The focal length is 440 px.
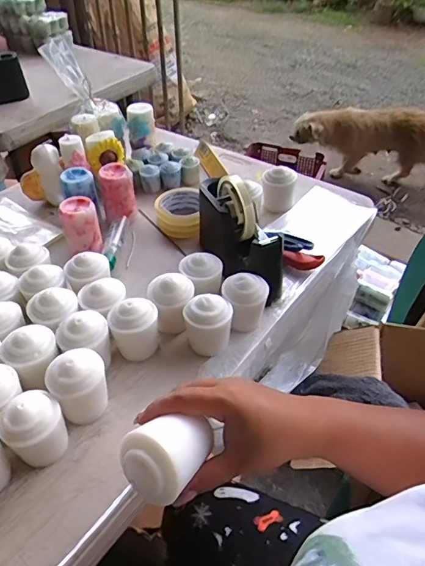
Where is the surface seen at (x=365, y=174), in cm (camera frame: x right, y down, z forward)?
(82.9, -59.1, 240.7)

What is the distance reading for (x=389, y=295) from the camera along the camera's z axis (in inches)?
42.96

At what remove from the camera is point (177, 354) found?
553 millimetres

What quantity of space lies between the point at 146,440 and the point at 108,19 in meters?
2.57

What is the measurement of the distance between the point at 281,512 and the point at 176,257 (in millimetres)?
385

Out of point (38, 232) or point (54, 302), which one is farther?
point (38, 232)

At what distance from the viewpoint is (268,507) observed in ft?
1.86

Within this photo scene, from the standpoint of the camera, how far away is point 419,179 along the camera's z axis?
2360 millimetres

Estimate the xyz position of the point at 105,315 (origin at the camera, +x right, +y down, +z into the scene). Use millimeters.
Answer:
(-125, 38, 521)

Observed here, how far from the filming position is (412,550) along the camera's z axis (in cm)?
24.9

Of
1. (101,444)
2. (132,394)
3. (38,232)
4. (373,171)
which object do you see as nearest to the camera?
(101,444)

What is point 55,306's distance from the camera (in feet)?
1.71

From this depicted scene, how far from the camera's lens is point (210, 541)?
0.55 metres

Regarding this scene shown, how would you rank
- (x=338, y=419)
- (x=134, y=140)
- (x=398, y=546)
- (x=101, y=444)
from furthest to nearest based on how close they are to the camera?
(x=134, y=140), (x=101, y=444), (x=338, y=419), (x=398, y=546)

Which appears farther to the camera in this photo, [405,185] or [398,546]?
[405,185]

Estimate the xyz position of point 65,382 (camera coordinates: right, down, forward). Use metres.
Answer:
(-0.144, 0.098, 0.436)

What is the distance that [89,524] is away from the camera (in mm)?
403

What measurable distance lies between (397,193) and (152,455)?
2.23 metres

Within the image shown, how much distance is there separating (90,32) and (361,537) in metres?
2.75

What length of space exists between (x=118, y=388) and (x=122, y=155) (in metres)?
0.48

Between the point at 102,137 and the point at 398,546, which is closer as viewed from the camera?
the point at 398,546

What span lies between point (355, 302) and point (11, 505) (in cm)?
93.9

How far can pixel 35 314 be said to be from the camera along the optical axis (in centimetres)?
52.0
